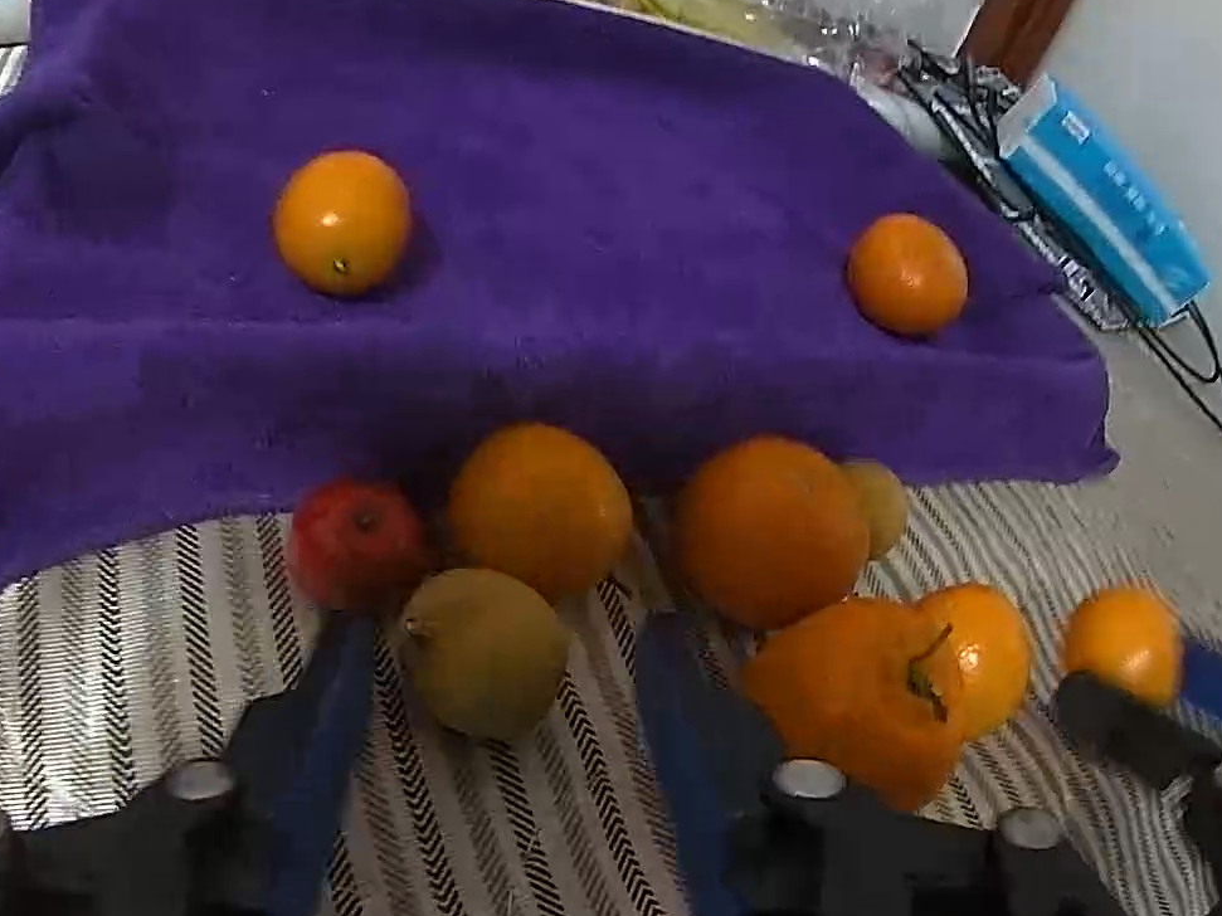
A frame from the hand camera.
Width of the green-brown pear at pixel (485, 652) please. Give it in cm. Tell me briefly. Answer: Roughly 2.7 cm.
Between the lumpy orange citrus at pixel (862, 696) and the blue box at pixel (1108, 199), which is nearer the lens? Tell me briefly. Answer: Should be the lumpy orange citrus.
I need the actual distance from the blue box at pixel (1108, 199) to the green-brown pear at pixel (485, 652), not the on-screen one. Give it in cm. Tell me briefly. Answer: Roughly 45.7 cm in a straight line.
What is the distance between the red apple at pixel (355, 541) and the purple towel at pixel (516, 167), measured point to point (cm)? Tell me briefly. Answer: Roughly 15.8 cm in a straight line.
